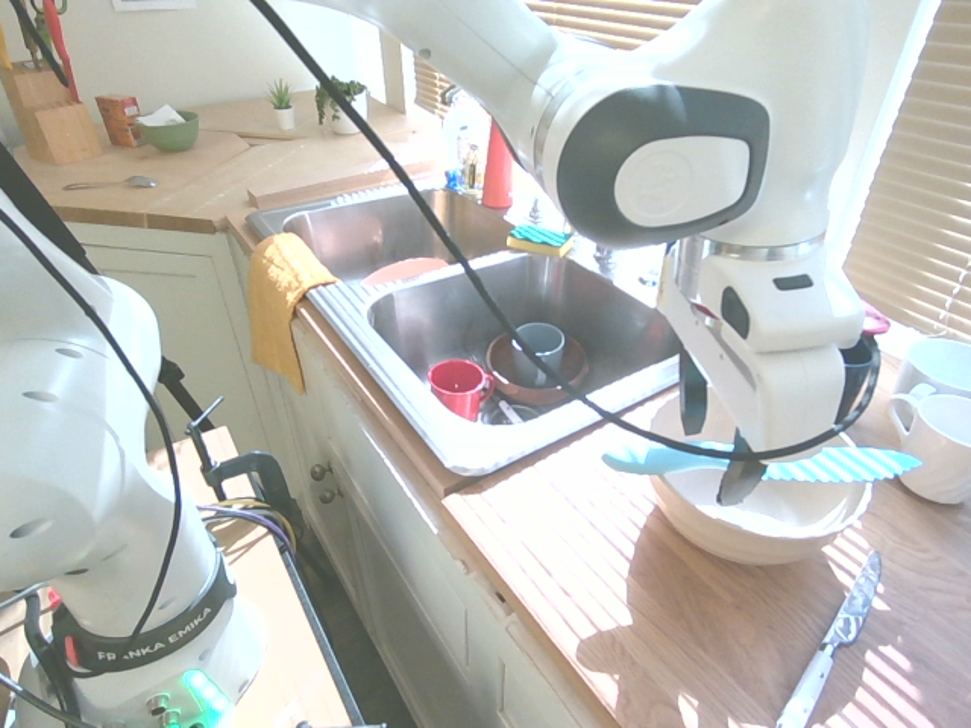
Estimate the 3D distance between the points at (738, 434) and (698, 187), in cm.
19.2
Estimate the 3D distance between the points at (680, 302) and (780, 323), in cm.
15.5
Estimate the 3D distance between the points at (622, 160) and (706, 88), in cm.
5.2
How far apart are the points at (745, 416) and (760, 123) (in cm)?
17.9
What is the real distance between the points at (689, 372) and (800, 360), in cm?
16.2
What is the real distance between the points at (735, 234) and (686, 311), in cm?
12.5
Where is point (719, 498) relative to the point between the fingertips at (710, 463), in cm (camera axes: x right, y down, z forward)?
-0.8, 2.0, -4.0
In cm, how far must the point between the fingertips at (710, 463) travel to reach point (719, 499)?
4.6
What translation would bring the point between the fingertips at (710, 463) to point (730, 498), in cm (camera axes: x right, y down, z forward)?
-0.2, 1.9, -4.7
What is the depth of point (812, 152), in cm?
31.4
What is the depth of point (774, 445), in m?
0.356
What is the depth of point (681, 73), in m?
0.290
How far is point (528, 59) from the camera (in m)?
0.373
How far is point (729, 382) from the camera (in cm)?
40.3
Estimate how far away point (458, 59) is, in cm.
36.3
